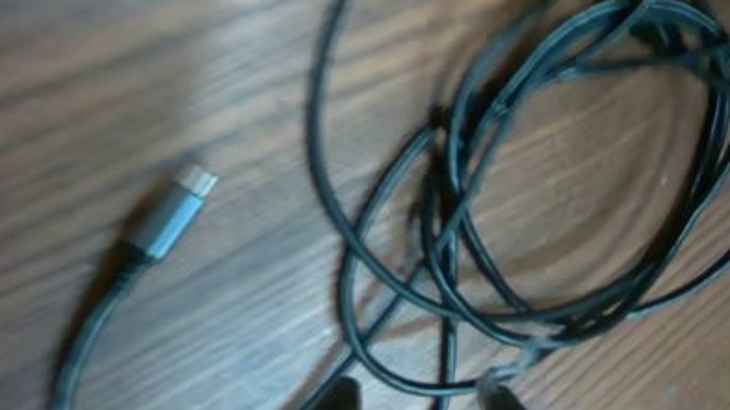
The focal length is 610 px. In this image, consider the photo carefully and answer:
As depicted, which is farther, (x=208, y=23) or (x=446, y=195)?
(x=446, y=195)

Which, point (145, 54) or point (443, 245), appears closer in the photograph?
point (145, 54)

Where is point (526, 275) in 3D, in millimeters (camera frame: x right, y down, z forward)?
(65, 28, 236)

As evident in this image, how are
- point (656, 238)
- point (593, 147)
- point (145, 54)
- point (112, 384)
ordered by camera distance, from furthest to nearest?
point (656, 238) → point (593, 147) → point (112, 384) → point (145, 54)

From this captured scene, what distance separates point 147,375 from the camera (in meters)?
0.19

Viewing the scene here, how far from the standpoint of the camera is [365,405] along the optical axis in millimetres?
226

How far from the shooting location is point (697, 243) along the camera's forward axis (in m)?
0.27

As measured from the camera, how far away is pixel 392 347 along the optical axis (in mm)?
223

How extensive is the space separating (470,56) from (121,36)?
0.348 feet

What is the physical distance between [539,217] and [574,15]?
0.251 feet

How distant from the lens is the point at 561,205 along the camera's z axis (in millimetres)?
233

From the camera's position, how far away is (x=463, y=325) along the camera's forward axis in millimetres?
232

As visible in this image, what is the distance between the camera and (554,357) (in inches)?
10.02

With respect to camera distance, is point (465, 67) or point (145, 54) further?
point (465, 67)

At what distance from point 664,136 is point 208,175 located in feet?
0.60

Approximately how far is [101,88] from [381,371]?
0.13 metres

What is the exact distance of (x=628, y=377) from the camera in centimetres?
27.6

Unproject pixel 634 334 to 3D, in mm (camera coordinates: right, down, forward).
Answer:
(125, 61, 270)

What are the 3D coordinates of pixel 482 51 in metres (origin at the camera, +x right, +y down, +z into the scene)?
(0.040, -0.053, 0.202)

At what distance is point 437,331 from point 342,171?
2.95 inches

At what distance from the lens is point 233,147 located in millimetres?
183

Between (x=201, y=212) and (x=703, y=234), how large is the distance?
224 millimetres

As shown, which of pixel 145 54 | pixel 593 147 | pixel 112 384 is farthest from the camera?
pixel 593 147
